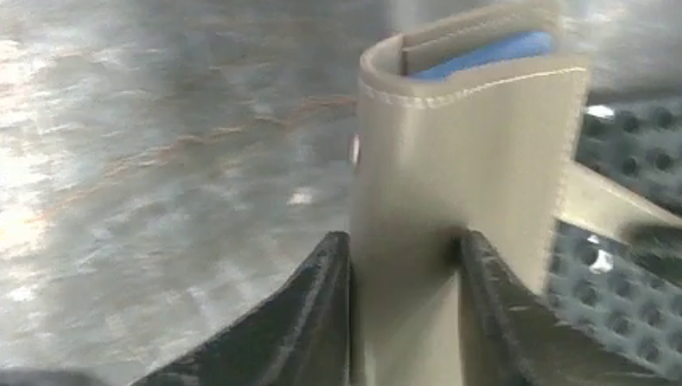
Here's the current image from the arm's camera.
When pixel x=114, y=378 and the olive card holder at x=463, y=136 are compared by distance to the camera, the closer is the olive card holder at x=463, y=136.
When pixel x=175, y=207 and pixel x=655, y=330 are compared by distance to the camera, the closer is pixel x=175, y=207.
When pixel x=341, y=69 and pixel x=615, y=373 are compared by distance to the camera, the closer is pixel x=615, y=373.
